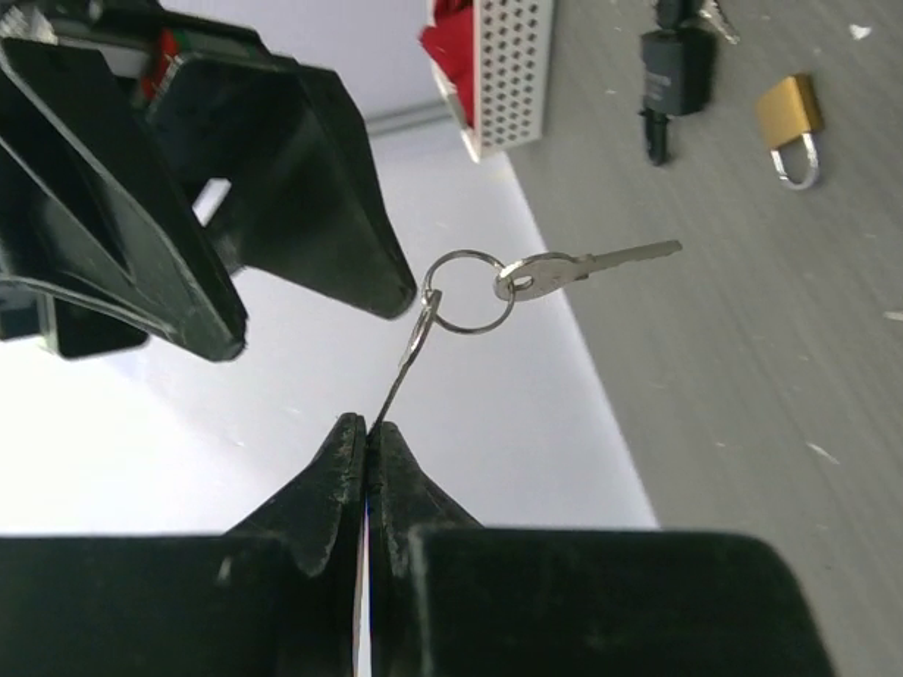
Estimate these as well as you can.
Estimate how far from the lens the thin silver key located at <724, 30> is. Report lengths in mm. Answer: 387 mm.
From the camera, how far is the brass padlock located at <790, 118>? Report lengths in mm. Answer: 336 mm.
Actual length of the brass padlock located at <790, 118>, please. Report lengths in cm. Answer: 5.9 cm.
